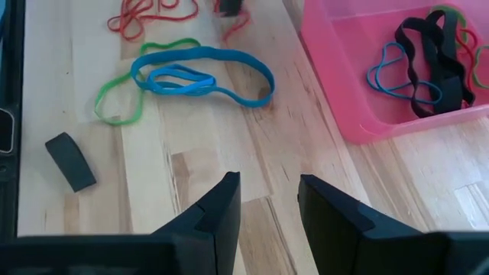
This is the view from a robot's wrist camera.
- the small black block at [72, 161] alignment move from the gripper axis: left: 17 centimeters, down: 4 centimeters
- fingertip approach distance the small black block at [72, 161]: 10 centimeters
